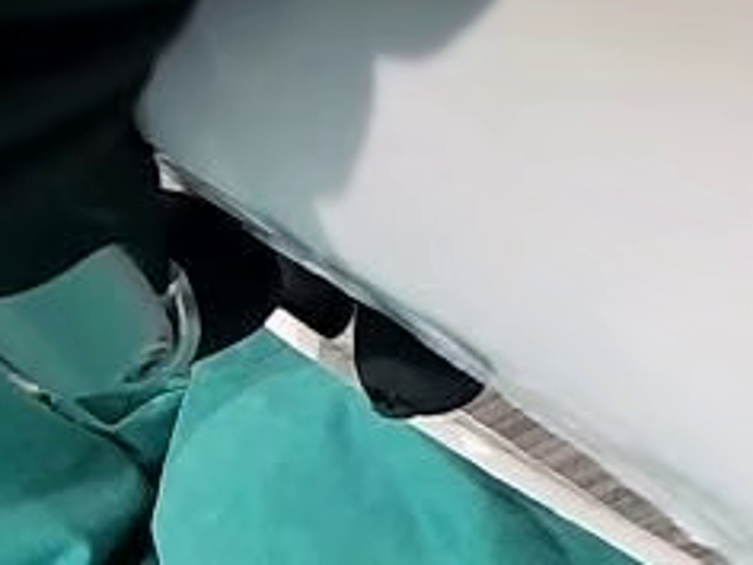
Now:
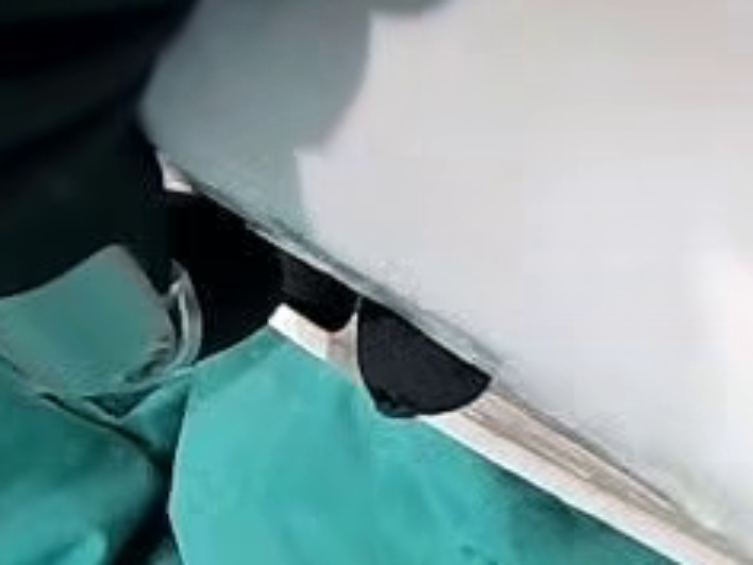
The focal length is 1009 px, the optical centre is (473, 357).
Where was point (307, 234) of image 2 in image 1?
on the gripper
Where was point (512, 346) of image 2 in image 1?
moved
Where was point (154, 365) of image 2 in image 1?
on the gripper
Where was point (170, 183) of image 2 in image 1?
on the gripper
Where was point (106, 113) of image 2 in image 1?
on the gripper
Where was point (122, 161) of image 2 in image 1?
on the gripper
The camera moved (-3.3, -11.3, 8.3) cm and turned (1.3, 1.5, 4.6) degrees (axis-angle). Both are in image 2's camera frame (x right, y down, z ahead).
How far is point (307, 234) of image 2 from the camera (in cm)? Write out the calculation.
Same point in image 1: it moves with the camera, so can't triangulate
Depth by eye ≈ 7.6 cm
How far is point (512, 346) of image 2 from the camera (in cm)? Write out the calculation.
Same point in image 1: it moved, so can't triangulate
Depth by eye ≈ 6.9 cm
